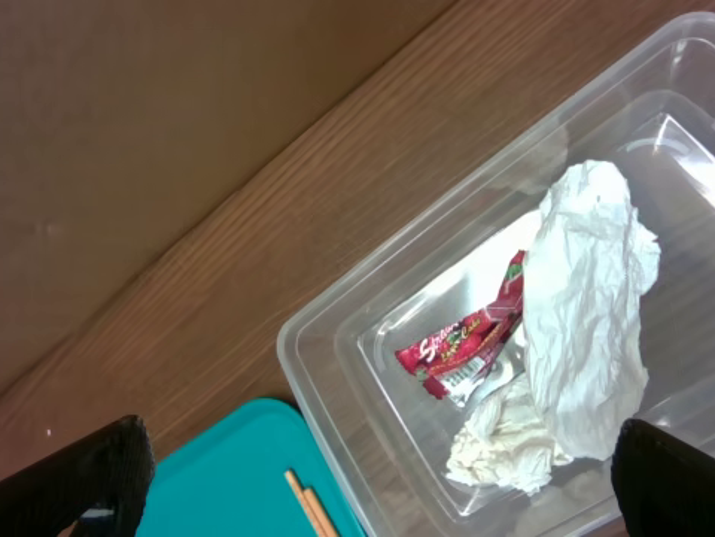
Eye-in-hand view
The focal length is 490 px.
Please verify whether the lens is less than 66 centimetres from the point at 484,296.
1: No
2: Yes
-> 2
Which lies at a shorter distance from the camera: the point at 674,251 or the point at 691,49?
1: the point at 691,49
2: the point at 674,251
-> 1
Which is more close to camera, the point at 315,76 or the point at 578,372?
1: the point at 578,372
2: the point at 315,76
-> 1
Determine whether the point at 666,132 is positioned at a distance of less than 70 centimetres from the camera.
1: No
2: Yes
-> 2
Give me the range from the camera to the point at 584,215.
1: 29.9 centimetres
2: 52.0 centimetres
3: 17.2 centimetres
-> 1
